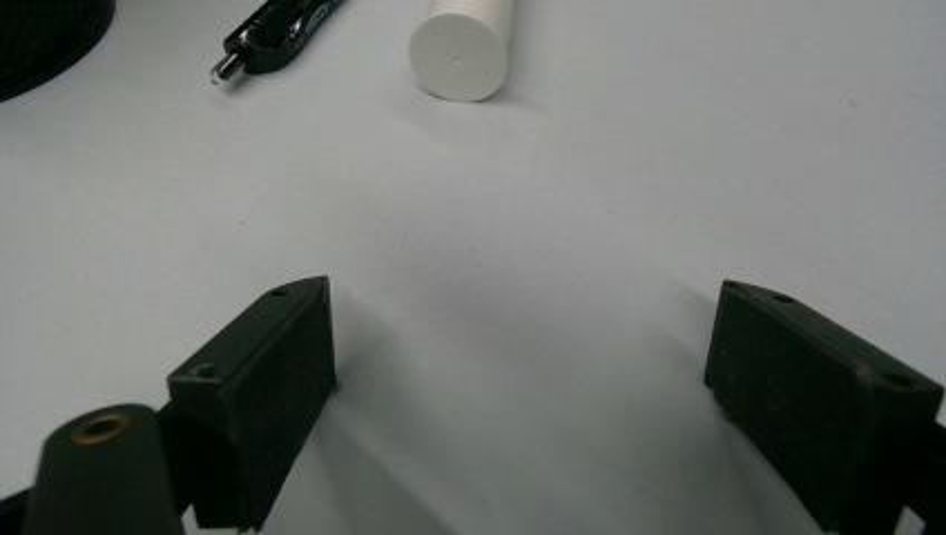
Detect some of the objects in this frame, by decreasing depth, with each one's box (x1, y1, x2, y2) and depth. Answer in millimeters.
- black pen: [212, 0, 344, 85]; 144 mm
- white cylinder: [411, 0, 513, 103]; 125 mm

